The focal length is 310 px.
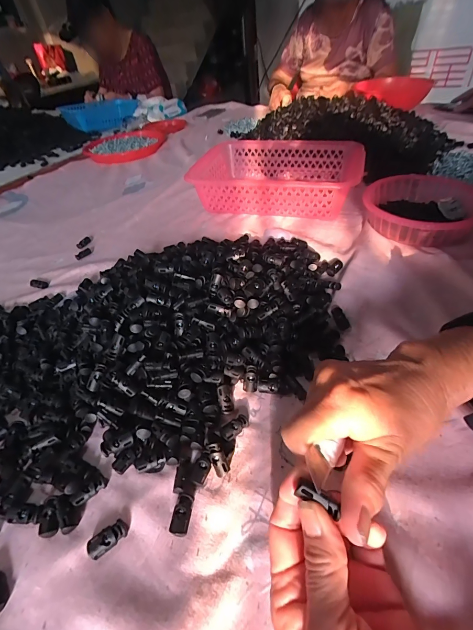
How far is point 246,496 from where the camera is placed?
246mm

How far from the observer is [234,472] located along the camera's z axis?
0.861 ft

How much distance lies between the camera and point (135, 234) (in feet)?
1.90

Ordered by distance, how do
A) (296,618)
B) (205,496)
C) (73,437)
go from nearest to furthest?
1. (296,618)
2. (205,496)
3. (73,437)

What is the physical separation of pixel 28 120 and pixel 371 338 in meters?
1.37

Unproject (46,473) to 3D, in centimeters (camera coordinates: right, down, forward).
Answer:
(-16.4, 13.6, 26.9)

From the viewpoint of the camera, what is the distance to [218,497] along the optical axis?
9.76 inches

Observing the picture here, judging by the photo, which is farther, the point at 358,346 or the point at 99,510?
the point at 358,346

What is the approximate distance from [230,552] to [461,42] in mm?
2599

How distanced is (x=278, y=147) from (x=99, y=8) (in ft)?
3.52

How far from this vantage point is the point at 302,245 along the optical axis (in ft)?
1.57

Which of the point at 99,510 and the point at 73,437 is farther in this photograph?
the point at 73,437

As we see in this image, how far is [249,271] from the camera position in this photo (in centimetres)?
38.5

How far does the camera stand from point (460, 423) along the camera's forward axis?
27.1 cm

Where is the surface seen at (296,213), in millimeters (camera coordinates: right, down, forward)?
(106, -179, 543)

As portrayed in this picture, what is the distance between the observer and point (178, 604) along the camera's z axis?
0.667 ft

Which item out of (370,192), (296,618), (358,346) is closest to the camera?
(296,618)

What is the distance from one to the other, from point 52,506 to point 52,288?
325 millimetres

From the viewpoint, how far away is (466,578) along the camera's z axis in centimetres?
20.0

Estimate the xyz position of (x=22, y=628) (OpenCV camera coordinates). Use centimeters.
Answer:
(-14.0, 20.6, 20.5)

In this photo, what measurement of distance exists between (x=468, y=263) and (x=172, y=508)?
0.47 metres

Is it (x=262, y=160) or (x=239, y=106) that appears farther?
(x=239, y=106)

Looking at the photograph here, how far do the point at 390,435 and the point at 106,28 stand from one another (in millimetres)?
1675
